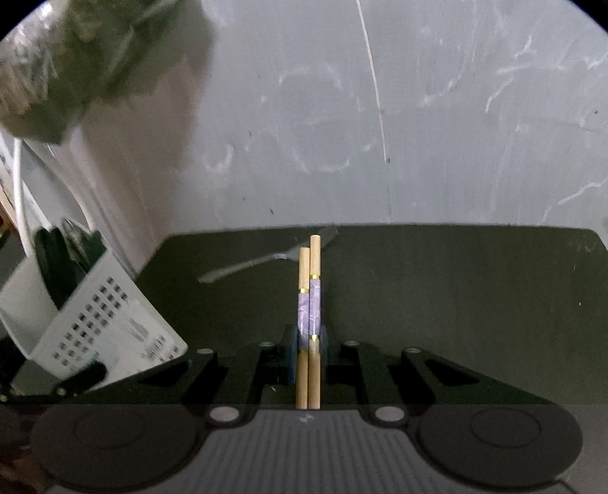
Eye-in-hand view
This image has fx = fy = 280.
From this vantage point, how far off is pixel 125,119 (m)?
0.305 meters
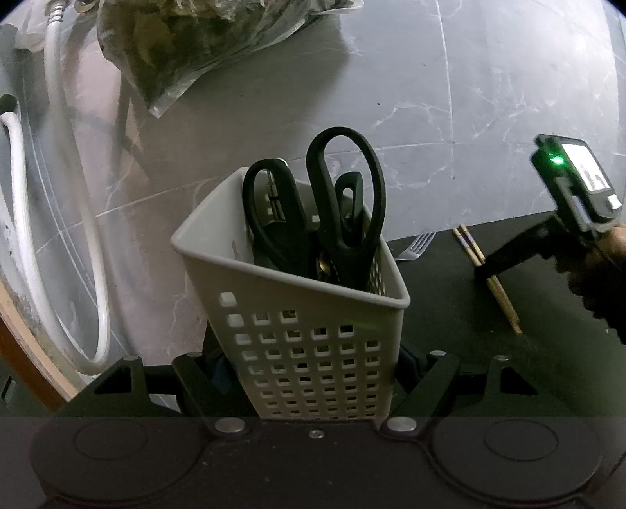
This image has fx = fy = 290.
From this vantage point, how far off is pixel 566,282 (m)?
0.280 meters
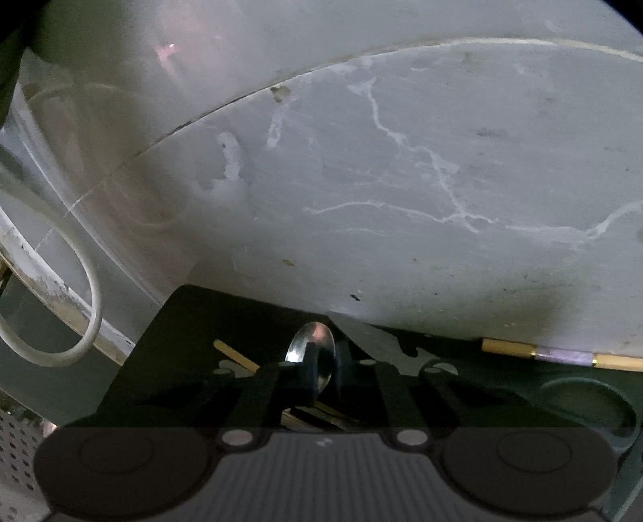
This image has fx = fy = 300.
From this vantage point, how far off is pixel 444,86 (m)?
0.062 meters
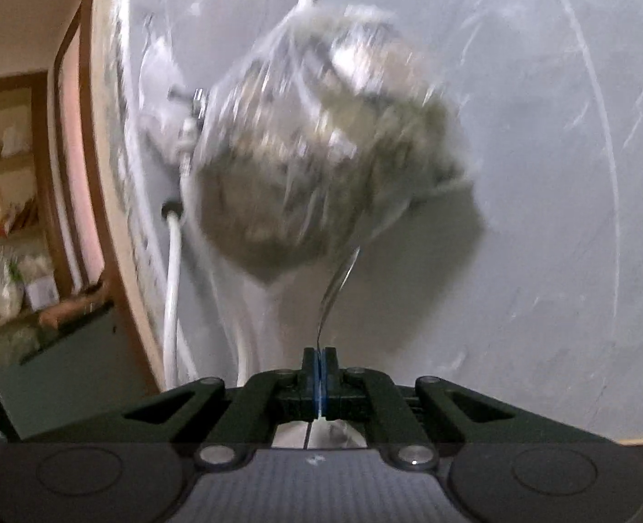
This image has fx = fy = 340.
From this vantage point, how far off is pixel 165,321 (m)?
0.416 meters
